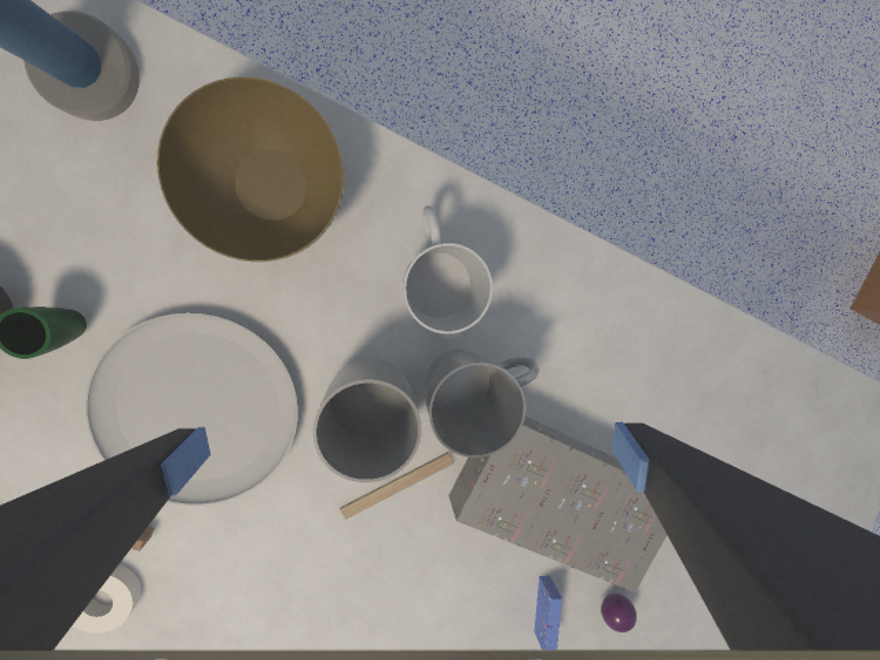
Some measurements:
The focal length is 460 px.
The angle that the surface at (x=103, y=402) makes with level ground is 24°.
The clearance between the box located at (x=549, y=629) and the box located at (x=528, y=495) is 1.8 inches.
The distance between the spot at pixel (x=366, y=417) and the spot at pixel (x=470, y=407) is 4.8 inches.
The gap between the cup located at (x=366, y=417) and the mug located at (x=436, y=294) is 2.3 inches.
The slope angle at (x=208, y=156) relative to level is 46°.
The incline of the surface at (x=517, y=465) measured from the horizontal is 0°.
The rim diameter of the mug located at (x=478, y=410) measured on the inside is 3.4 inches.
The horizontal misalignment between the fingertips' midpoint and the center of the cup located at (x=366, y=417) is 4.6 inches.
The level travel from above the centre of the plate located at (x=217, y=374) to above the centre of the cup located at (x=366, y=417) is 7.2 inches.
